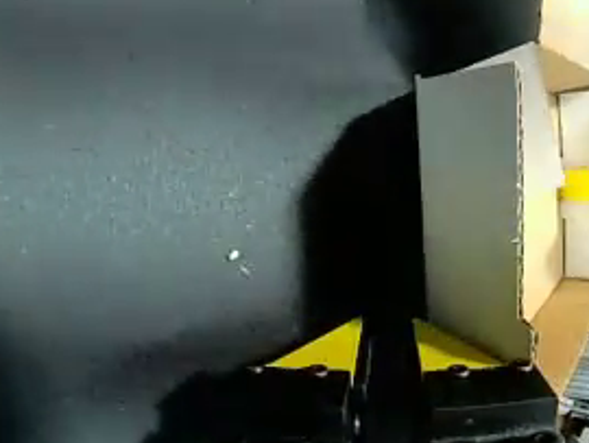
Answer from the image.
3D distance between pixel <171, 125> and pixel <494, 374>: 3 inches.
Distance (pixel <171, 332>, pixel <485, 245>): 3 inches.
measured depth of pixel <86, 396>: 3 inches.
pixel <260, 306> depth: 4 inches.
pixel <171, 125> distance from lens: 3 inches.
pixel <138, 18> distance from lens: 3 inches.
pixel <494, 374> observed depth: 3 inches.
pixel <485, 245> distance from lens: 4 inches.
